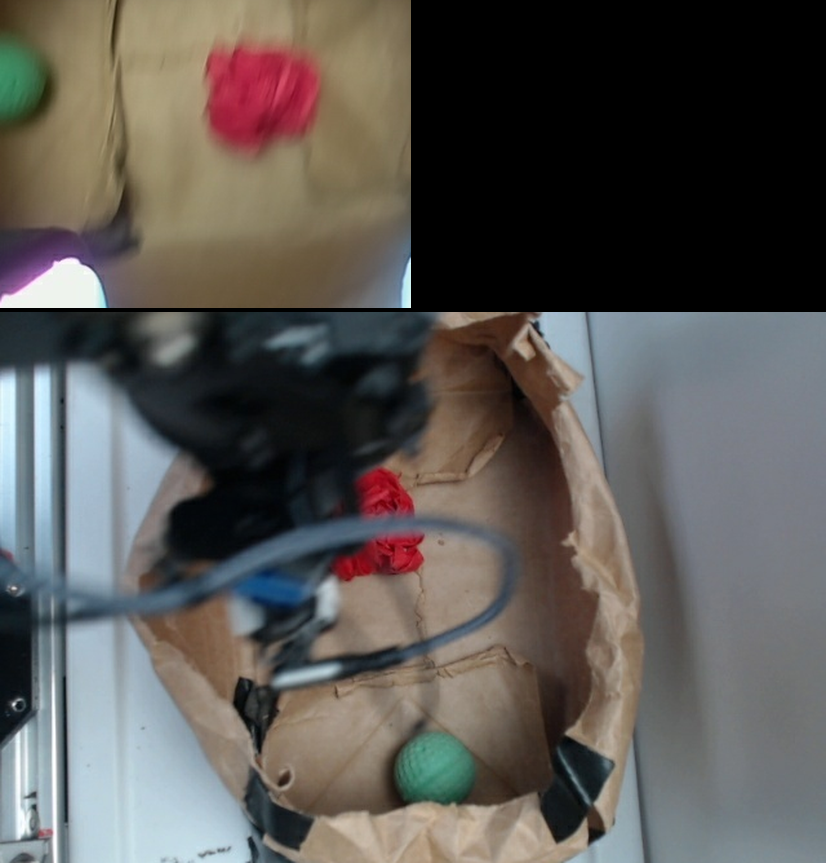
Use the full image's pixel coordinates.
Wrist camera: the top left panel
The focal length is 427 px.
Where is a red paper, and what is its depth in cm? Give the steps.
Pixel: (262, 97)
Edges: (208, 98), (317, 98)
Span in the image = 317 − 208 = 109 px
True span ≈ 5.6 cm
Distance = focal length × true span / span in the image = 427 × 5.6 / 109 = 21.9 cm
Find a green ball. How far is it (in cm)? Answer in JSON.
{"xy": [1, 82], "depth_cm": 20.5}
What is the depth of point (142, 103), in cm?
23.6
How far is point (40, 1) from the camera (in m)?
0.229
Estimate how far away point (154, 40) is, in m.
0.237
